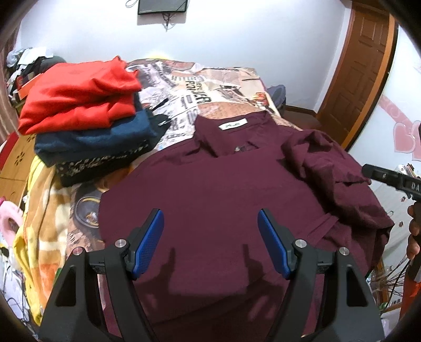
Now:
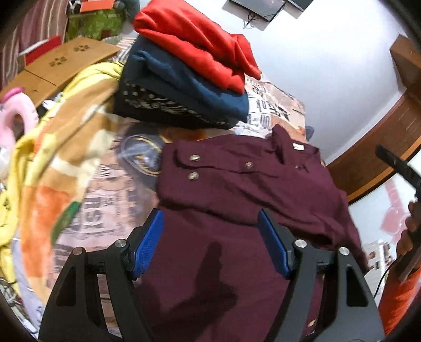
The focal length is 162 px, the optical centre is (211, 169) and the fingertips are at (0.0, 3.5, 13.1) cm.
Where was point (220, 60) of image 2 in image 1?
[93, 102]
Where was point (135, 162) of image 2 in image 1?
[86, 221]
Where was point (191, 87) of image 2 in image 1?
[82, 144]
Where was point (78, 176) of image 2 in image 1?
[59, 248]
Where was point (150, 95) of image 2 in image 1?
[71, 164]
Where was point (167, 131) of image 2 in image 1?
[102, 182]
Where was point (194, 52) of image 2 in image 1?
[65, 118]
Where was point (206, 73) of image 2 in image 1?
[85, 126]
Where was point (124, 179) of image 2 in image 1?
[83, 239]
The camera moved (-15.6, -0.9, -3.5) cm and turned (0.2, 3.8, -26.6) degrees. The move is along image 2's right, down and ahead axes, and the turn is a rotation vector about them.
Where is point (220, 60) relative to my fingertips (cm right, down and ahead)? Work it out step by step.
Same point in image 1: (93, 102)
Lens distortion: too large to triangulate
Depth by eye ≈ 22.3 cm
Right of the camera ≈ 1.4 cm
Down from the camera ≈ -18.1 cm
Offset = (right, down, depth) - fingertips = (1.4, -18.1, 22.3) - (0.0, 3.5, 13.1) = (1.4, -21.6, 9.2) cm
Between the fingers? no
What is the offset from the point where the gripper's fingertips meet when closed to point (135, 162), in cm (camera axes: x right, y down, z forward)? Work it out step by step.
Same point in image 1: (86, 221)
Lens distortion: too large to triangulate
Depth by eye ≈ 25.7 cm
Right of the camera ≈ -13.2 cm
Down from the camera ≈ -1.2 cm
Offset = (right, down, depth) - fingertips = (-13.2, -1.2, 25.7) - (0.0, 3.5, 13.1) = (-13.2, -4.7, 12.6) cm
Between the fingers? no
